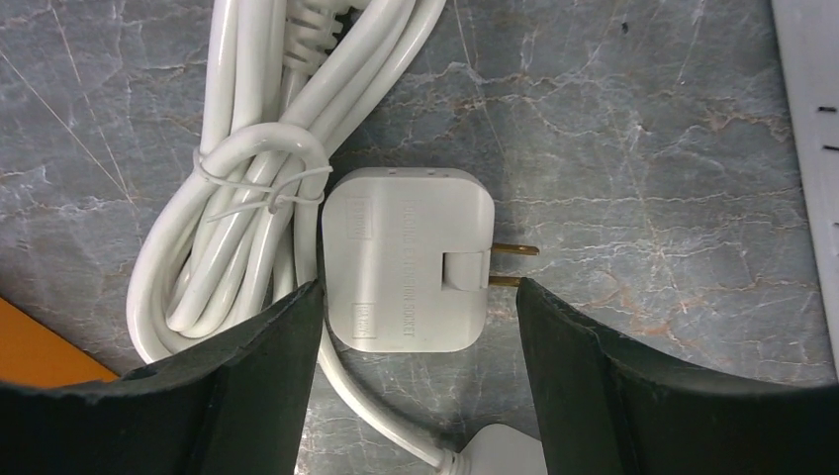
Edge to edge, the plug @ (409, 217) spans 0.055 m.
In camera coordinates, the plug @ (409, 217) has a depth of 0.139 m.
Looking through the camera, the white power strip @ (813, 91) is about 0.129 m away.
